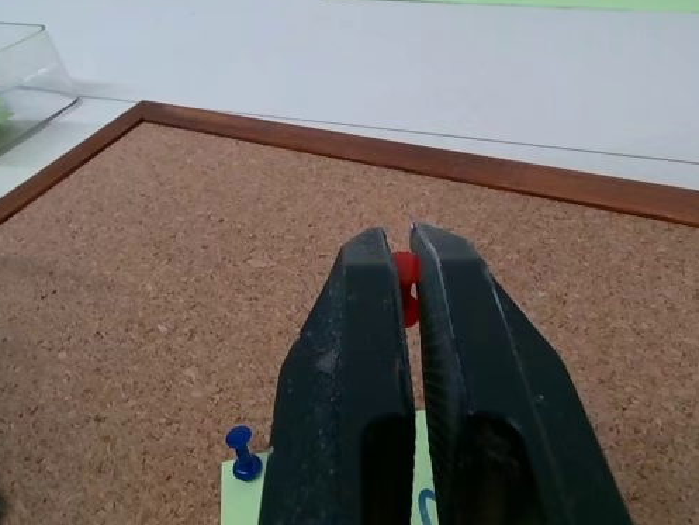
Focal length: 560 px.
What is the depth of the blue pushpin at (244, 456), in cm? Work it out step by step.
True size: about 1.5 cm
Opposite edges: (238, 427), (250, 480)
Apparent size = sqrt((250 - 238)^2 + (480 - 427)^2) = 54 px
Distance from the camera = focal length * true size / apparent size = 560 * 1.5 / 54 = 15.6 cm
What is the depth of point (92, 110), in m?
0.378
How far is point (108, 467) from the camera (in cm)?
15.6
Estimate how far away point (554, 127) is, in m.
0.265
